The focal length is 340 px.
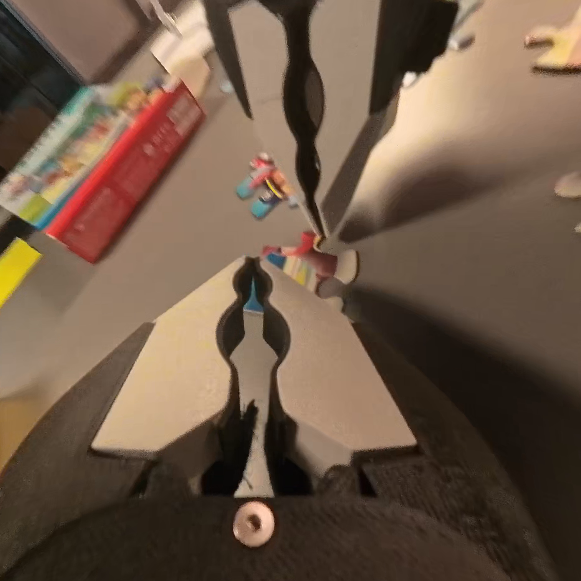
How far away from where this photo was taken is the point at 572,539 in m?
0.104

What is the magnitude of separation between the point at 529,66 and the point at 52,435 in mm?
263

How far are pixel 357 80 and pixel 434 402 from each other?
11.0 cm

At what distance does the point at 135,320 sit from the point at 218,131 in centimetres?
18.5

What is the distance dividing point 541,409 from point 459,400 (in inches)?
0.93

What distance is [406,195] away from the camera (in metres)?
0.186

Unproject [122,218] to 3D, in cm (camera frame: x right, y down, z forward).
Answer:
(-15.4, -6.5, 28.9)

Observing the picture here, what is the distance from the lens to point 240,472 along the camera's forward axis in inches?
5.79

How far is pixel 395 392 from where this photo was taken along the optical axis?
79 mm

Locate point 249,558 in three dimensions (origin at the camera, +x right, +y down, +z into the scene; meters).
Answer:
(-0.006, 0.037, 0.046)

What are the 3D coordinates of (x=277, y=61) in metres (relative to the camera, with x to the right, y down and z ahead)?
(-0.007, -0.091, 0.135)

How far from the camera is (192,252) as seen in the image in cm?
23.4

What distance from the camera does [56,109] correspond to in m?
2.947

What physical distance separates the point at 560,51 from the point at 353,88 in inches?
5.46

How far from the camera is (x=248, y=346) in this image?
17.9 cm

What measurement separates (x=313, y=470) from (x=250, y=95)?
0.483 feet

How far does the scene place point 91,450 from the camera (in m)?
0.060

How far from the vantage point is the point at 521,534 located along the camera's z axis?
2.22 inches
